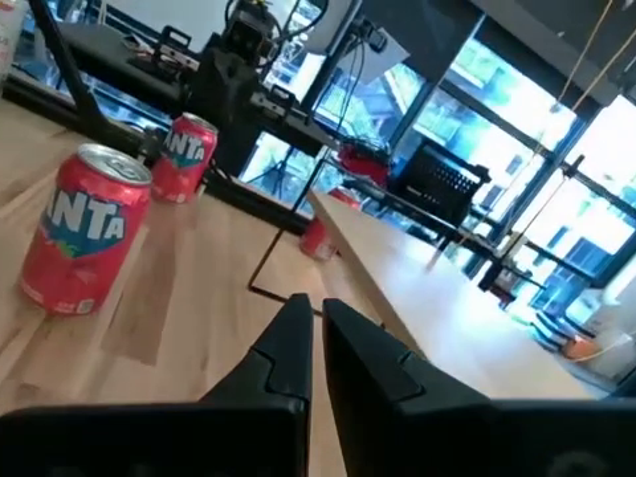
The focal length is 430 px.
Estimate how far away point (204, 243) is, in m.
0.568
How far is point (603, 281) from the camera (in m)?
3.401
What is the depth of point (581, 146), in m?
2.984
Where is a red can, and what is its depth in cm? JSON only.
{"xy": [94, 212], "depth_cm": 29.1}
